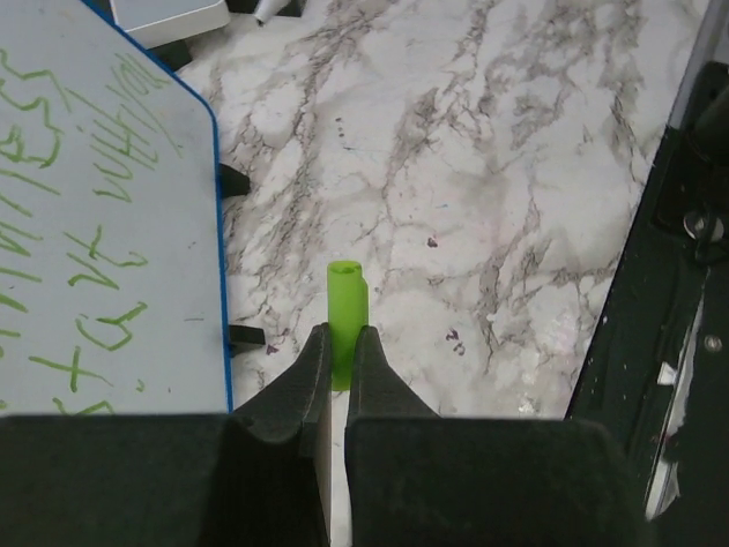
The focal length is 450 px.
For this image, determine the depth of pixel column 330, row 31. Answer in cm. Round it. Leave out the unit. 48
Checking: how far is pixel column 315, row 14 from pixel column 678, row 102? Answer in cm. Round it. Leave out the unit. 37
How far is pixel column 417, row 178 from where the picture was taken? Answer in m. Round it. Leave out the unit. 0.40
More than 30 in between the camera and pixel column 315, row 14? No
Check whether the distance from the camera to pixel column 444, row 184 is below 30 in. Yes
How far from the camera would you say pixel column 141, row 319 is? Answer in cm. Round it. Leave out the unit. 26
